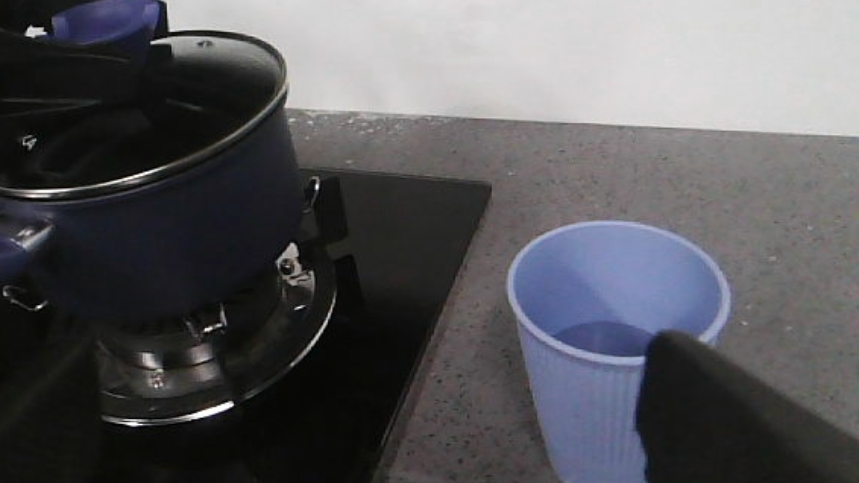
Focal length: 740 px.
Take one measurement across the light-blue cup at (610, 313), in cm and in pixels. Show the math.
Actual size ≈ 11.0 cm
Edge pixels: (549, 457), (648, 225)
Size in pixels = √((648 - 549)² + (457 - 225)²) = 252 px
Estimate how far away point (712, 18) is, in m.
0.521
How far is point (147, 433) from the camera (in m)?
0.389
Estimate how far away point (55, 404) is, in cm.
9.9
